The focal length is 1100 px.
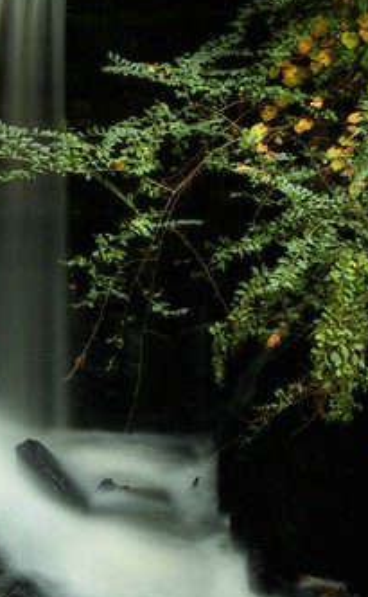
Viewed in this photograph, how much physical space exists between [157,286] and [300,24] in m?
3.09

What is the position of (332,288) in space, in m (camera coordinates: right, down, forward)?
(0.70, -0.04, 5.20)

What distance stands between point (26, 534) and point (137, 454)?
1.61 m

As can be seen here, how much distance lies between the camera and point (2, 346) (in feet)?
30.0

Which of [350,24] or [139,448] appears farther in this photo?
[139,448]

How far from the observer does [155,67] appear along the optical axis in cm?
602

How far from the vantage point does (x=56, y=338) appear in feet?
30.2

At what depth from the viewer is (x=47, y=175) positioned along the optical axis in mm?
9166

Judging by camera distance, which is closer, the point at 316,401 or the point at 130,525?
the point at 316,401

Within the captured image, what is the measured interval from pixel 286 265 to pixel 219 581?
10.7ft

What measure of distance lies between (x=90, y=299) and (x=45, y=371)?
9.68 ft

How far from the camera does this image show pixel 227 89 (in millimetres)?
6009

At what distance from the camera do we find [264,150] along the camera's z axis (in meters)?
5.35

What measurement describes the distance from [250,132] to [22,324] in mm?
4120

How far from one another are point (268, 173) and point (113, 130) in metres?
0.97

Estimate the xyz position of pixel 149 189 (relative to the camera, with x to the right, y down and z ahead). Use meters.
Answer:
(-0.18, -0.56, 5.79)

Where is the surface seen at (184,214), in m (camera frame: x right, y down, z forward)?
(0.00, -0.62, 8.36)

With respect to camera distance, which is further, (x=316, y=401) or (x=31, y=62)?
(x=31, y=62)

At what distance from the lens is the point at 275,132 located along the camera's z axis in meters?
5.75

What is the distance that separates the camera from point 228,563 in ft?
25.6

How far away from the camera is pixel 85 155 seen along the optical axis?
19.3 feet
